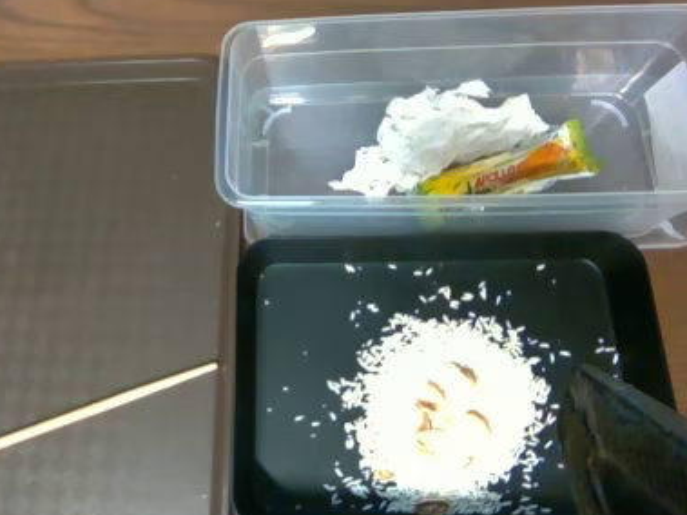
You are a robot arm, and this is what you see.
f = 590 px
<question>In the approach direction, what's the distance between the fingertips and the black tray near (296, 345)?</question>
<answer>26.8 centimeters</answer>
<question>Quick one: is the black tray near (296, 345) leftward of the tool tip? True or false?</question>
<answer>False</answer>
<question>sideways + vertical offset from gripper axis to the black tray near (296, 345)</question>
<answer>2.3 centimeters to the right, 19.9 centimeters down</answer>
